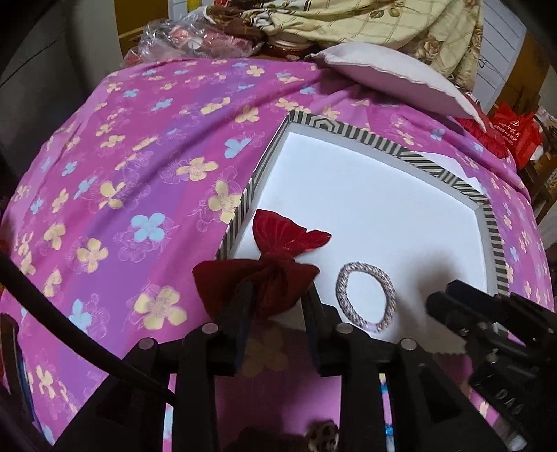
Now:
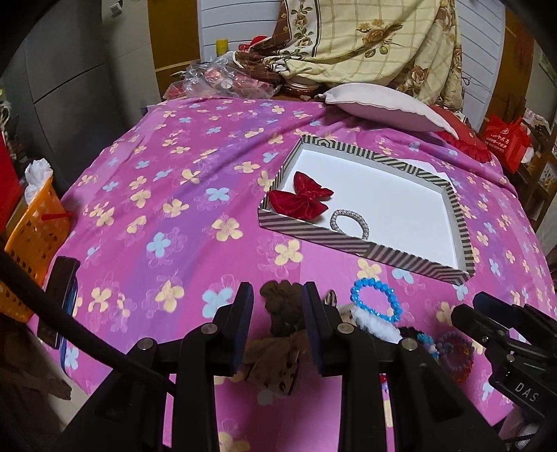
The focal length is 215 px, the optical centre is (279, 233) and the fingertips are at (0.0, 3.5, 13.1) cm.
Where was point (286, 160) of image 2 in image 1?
[262, 158]
